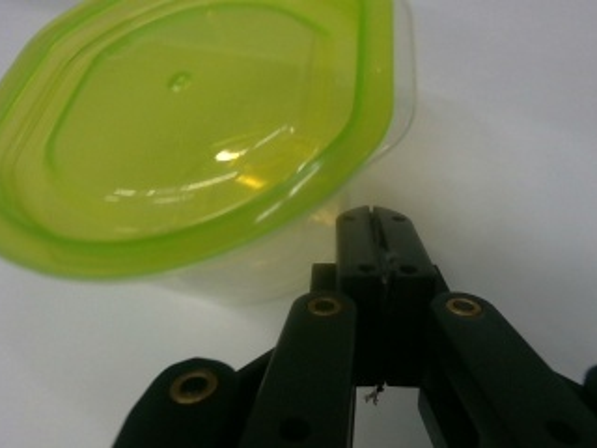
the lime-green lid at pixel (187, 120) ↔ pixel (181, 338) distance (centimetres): 9.9
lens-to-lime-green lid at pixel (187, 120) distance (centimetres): 18.5
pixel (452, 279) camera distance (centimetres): 12.1
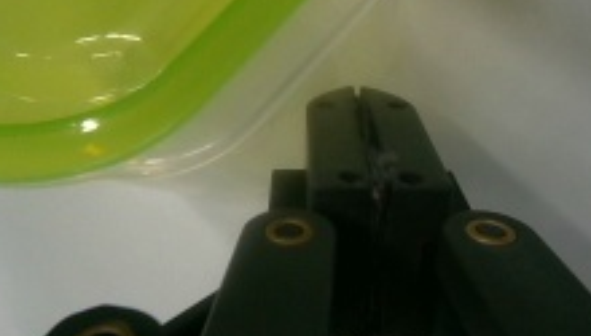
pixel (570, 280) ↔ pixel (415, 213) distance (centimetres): 2.0
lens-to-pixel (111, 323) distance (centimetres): 6.2
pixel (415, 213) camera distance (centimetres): 7.7
